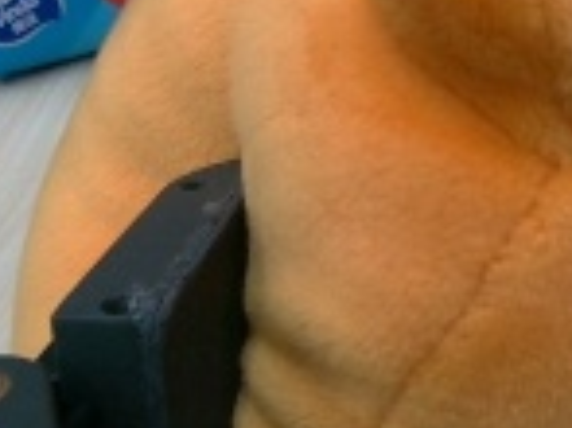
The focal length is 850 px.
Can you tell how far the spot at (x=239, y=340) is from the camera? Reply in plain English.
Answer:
The camera is 0.080 m from the spot at (x=239, y=340).
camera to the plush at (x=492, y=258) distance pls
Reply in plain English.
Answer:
Around 0.064 m.
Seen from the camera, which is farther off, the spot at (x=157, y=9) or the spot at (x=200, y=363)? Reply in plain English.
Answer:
The spot at (x=157, y=9) sits farther back.
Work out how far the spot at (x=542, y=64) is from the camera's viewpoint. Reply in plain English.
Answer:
0.062 m from the camera.
